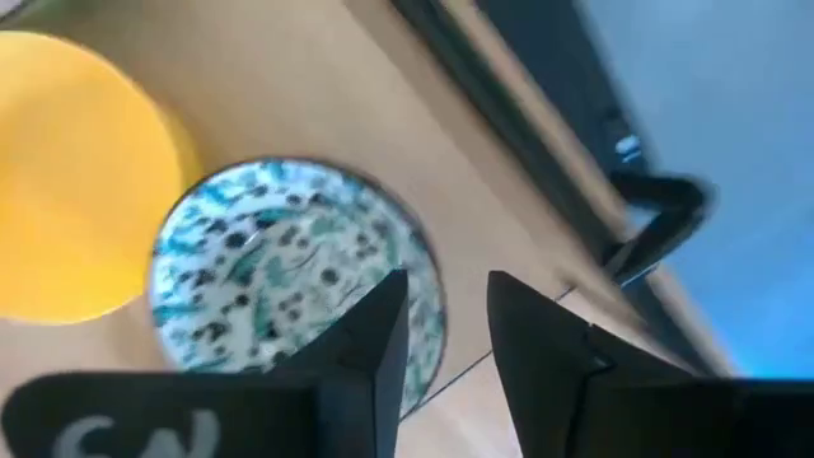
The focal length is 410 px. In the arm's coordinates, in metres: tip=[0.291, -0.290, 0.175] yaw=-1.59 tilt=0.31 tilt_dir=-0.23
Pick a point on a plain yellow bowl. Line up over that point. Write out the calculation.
Plain yellow bowl: pixel (97, 173)
Spot straight below the gripper: (410, 250)
Error right in the picture ≈ -0.164 m
Error up in the picture ≈ 0.041 m
Picture right, in the arm's axes = (cos(yaw), sin(yaw)) = (cos(-1.59), sin(-1.59)) = (-0.019, -1.000)
Picture up, in the arm's axes = (-sin(yaw), cos(yaw)) = (1.000, -0.019)
Move = error right × picture right + error up × picture up = -0.164 × (-0.019, -1.000) + 0.041 × (1.000, -0.019) = (0.044, 0.163) m
Target = tip + move = (0.291, -0.290) + (0.044, 0.163) = (0.335, -0.127) m
Distance to move = √(0.044² + 0.163²) = 0.169 m
Lined up to begin with (within 0.02 m)? 0.169 ≥ 0.02, so no
